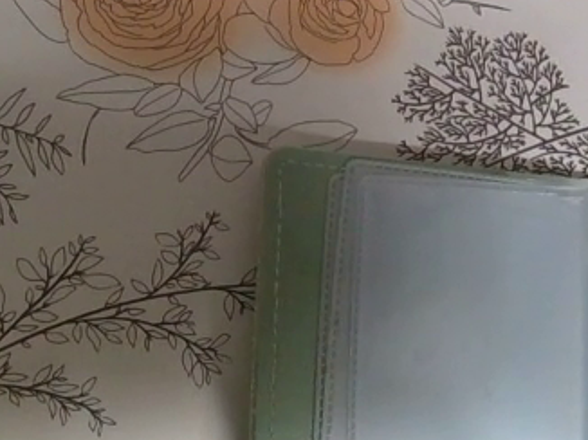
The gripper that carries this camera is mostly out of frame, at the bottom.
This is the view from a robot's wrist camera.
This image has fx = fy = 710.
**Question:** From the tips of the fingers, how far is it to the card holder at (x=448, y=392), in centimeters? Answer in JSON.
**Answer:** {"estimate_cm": 7.3}

